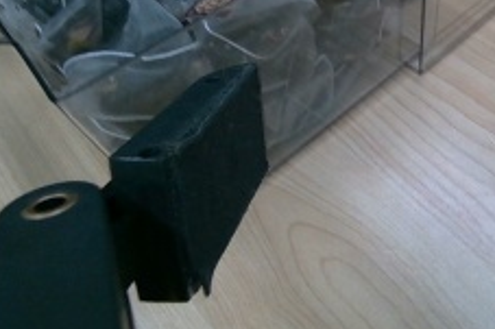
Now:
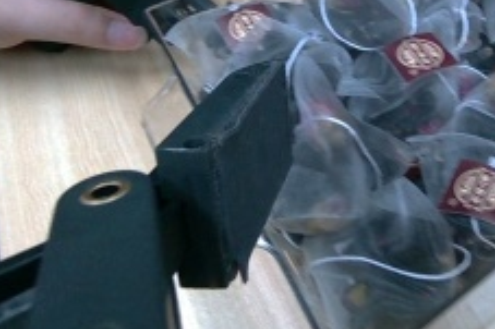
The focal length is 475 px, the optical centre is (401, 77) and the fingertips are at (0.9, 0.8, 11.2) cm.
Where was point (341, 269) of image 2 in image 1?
[89, 64]
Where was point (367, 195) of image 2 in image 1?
[117, 16]
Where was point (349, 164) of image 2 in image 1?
out of view
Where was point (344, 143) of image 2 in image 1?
out of view
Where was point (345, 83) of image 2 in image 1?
out of view
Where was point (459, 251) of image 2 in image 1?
[190, 38]
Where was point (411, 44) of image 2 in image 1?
out of view
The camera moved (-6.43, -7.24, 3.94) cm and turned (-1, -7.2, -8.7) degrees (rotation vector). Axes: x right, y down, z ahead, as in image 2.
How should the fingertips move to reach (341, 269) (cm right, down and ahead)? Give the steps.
In image 1: (89, 64)
Lens distortion: small
Without the rotation = (89, 64) rotated by (1, 7.2, 8.7) degrees = (173, 17)
Shift in y = 17 - 269 = -252 px
Pixels from centre = 17 - 77 = -60 px
Depth = (focal length * move down - pixels from centre * move ahead) / shift = (475 * (-7.24) - (-60) * 3.94) / (-252) = (-3439 - (-236.4)) / (-252) = -3202.6 / (-252) = 12.7 cm
Right of the camera = (x - centre x) * depth / focal length = (341 - 401) * 12.7 / 475 = -1.6 cm
Down from the camera = (y - centre y) * depth / focal length = (269 - 77) * 12.7 / 475 = 5.1 cm
From the fingertips = (right, down, depth) - fingertips = (-1.6, 5.1, 12.7) - (0.9, 0.8, 11.2) = (-2.5, 4.3, 1.5) cm
Between the fingers? no
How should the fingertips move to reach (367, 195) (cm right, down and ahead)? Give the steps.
In image 1: (117, 16)
Lens distortion: small
Without the rotation = (117, 16) rotated by (1, 7.2, 8.7) degrees = (204, -24)
Shift in y = -24 - 195 = -219 px
Pixels from centre = -24 - 77 = -101 px
Depth = (focal length * move down - pixels from centre * move ahead) / shift = (475 * (-7.24) - (-101) * 3.94) / (-219) = (-3439 - (-397.94)) / (-219) = -3041.06 / (-219) = 13.9 cm
Right of the camera = (x - centre x) * depth / focal length = (367 - 401) * 13.9 / 475 = -1.0 cm
Down from the camera = (y - centre y) * depth / focal length = (195 - 77) * 13.9 / 475 = 3.5 cm
From the fingertips = (right, down, depth) - fingertips = (-1.0, 3.5, 13.9) - (0.9, 0.8, 11.2) = (-1.9, 2.7, 2.7) cm
Between the fingers? no
